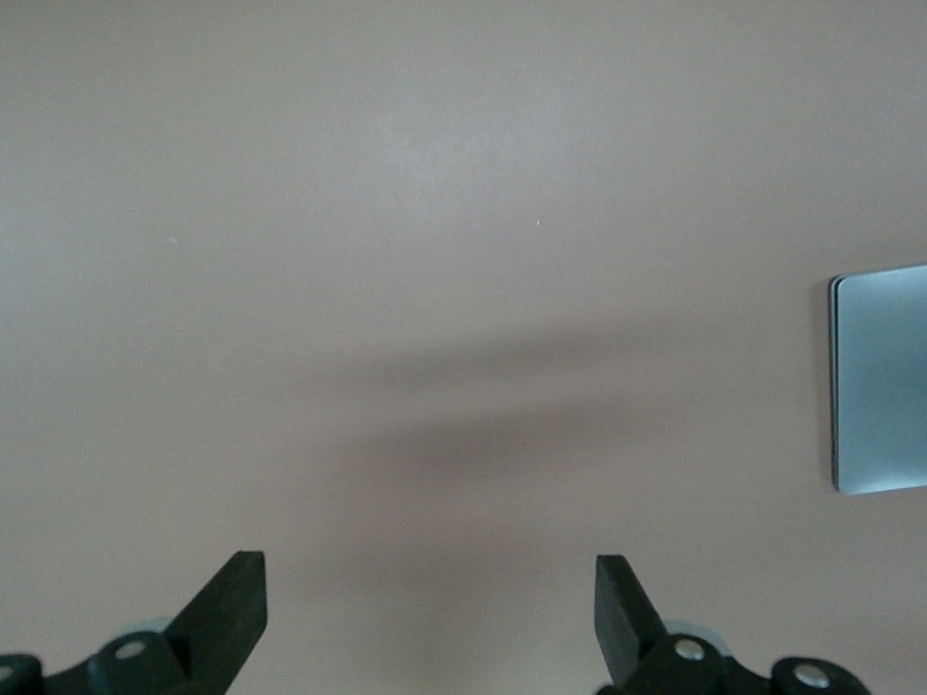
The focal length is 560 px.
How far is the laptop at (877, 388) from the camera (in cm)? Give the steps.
Physical span ≈ 21.0 cm
Edge pixels: (877, 271), (877, 491)
Apparent span = 491 - 271 = 220 px
Distance from the camera = focal length × physical span / apparent span = 560 × 21.0 / 220 = 53.5 cm
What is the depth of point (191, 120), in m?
0.483
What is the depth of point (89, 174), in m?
0.495
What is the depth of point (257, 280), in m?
0.510
